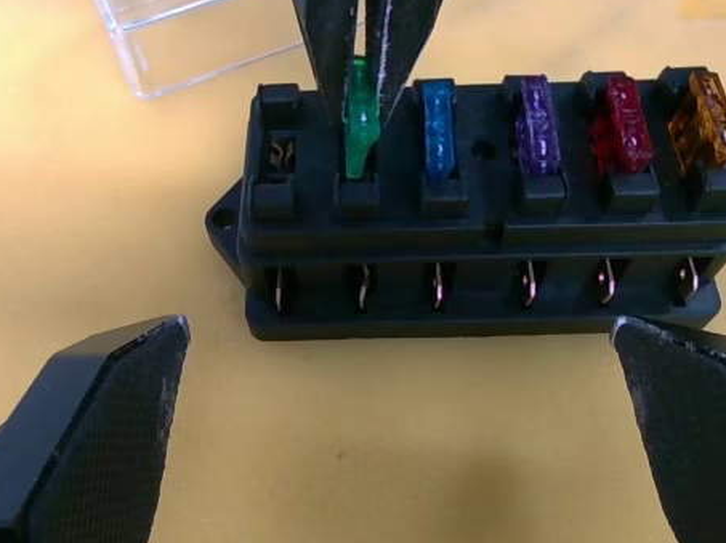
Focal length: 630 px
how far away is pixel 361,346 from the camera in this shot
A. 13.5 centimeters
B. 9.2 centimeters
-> A. 13.5 centimeters
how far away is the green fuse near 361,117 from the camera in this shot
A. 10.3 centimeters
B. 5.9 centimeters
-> A. 10.3 centimeters
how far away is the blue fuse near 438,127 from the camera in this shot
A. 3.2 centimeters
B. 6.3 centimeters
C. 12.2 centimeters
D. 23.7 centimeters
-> C. 12.2 centimeters
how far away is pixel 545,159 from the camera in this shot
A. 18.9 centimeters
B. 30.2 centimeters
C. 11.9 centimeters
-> C. 11.9 centimeters
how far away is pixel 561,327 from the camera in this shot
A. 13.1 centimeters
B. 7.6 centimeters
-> A. 13.1 centimeters
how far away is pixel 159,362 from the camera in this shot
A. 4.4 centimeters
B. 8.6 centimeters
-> B. 8.6 centimeters
